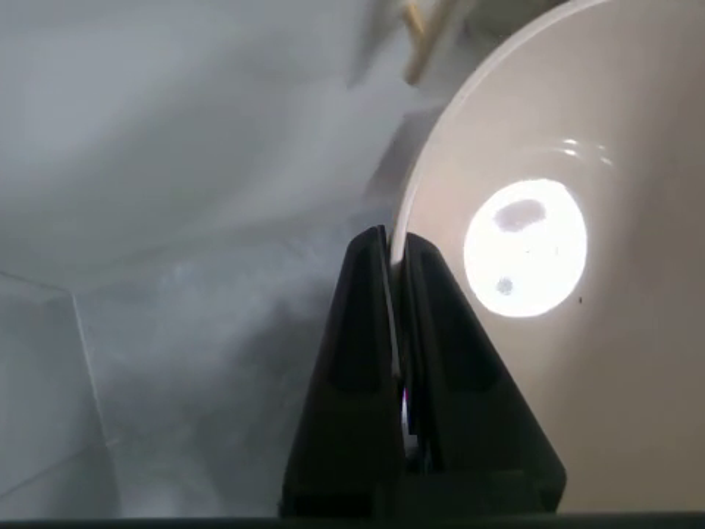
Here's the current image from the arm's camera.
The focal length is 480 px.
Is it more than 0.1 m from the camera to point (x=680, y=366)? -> Yes.
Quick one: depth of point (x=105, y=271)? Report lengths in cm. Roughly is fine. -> Roughly 62 cm.
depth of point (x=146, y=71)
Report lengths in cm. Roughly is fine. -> Roughly 26 cm.
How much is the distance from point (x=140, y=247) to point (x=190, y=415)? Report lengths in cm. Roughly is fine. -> Roughly 33 cm.
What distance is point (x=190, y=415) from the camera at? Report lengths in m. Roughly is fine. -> Roughly 0.77 m.
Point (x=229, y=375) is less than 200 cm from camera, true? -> Yes.
